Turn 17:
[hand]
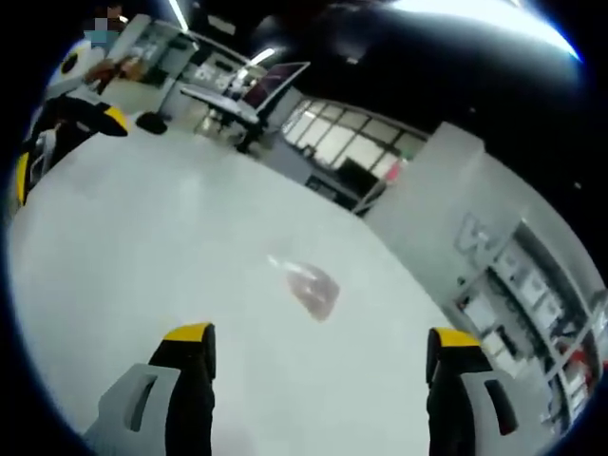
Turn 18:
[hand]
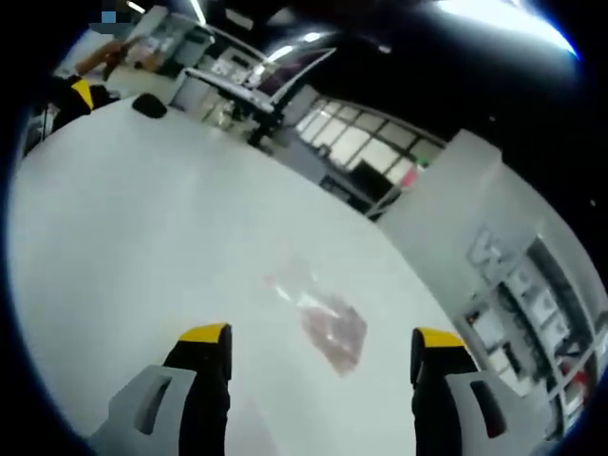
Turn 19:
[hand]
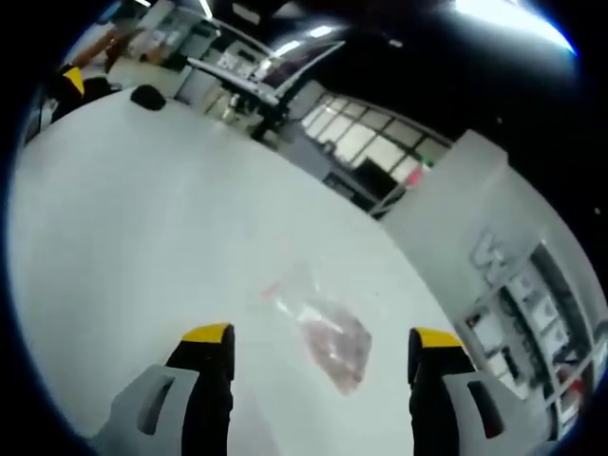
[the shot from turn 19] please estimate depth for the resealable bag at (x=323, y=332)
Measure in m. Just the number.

0.19

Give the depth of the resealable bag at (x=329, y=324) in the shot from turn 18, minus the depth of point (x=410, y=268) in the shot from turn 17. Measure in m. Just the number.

-2.16

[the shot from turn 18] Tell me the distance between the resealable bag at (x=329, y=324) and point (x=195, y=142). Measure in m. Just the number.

0.40

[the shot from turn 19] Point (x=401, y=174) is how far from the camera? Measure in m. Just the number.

3.44

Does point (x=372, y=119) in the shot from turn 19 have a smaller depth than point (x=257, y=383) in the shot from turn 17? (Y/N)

N

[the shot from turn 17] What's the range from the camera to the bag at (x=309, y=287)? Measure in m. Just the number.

0.29

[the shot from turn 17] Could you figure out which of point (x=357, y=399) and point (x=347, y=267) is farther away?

point (x=347, y=267)

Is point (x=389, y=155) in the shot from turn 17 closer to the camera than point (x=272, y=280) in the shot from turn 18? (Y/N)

N

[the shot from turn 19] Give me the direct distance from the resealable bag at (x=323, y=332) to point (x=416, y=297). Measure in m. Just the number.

0.47

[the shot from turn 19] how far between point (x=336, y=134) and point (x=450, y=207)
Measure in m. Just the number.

3.57

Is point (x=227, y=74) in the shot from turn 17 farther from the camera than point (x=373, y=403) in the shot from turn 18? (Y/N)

Y

